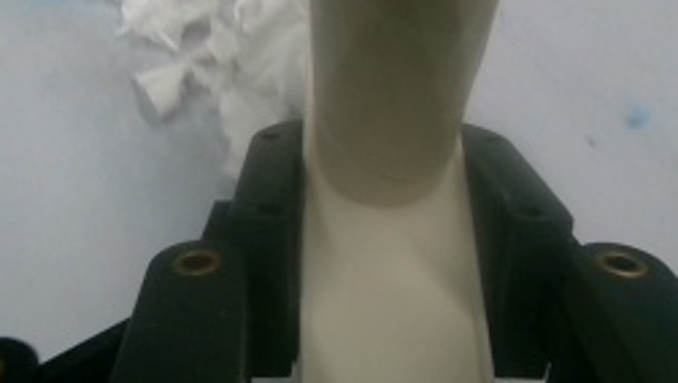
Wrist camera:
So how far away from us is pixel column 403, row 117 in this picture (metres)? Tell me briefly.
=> Looking through the camera, pixel column 403, row 117 is about 0.082 m away.
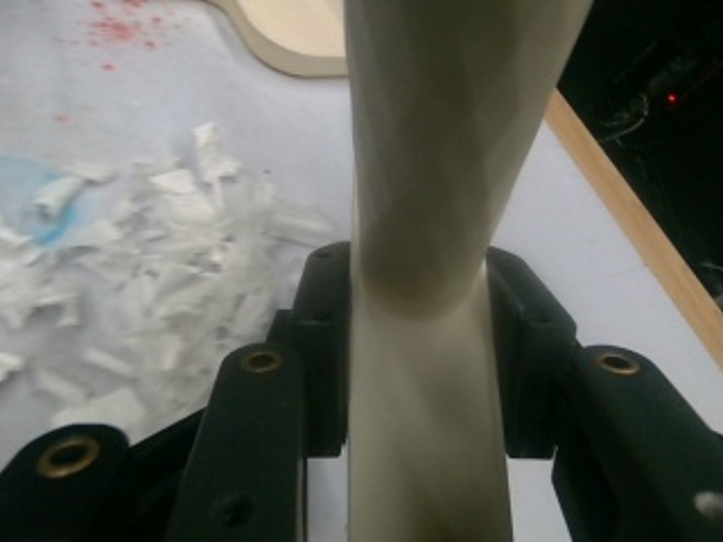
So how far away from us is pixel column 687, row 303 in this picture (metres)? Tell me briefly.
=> Looking through the camera, pixel column 687, row 303 is about 0.394 m away.
